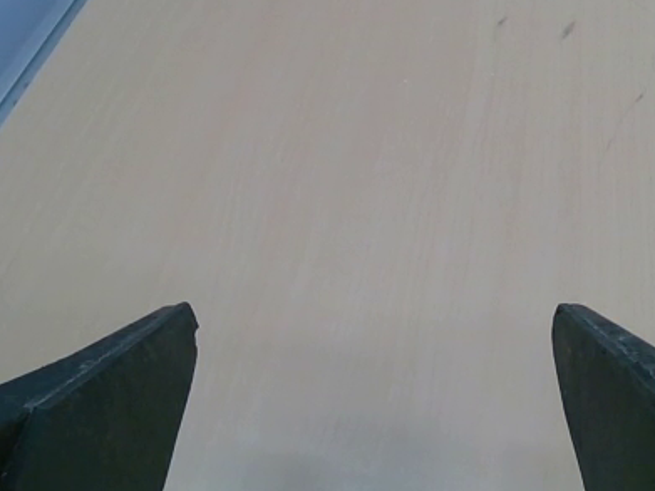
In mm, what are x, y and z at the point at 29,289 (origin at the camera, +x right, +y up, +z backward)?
(-115, -17, -268)

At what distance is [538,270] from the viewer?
0.24m

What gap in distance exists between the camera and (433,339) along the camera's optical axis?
235 millimetres

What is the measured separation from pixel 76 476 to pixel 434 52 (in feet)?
0.87

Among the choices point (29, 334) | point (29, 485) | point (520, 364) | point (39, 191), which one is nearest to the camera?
point (29, 485)

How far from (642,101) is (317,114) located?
0.489 feet

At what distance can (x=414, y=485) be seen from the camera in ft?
0.68

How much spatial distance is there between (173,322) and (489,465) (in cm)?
12.1

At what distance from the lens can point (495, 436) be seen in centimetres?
21.3

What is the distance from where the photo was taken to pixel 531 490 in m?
0.20

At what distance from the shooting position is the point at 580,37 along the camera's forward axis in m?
0.31

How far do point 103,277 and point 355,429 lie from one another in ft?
0.39

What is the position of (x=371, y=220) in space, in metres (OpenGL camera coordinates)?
(0.018, 0.010, -0.267)

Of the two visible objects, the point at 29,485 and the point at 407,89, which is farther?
the point at 407,89

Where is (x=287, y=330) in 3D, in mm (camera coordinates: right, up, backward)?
(-14, -31, -244)

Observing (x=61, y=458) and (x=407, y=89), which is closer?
(x=61, y=458)

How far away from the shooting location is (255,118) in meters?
0.30

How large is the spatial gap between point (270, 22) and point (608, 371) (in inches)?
11.03

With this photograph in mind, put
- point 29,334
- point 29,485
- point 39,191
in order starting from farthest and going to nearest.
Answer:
point 39,191 → point 29,334 → point 29,485

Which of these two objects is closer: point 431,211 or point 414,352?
point 414,352

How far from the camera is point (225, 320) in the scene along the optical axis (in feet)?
0.82

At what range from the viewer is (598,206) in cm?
25.7

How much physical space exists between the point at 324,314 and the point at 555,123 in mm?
135
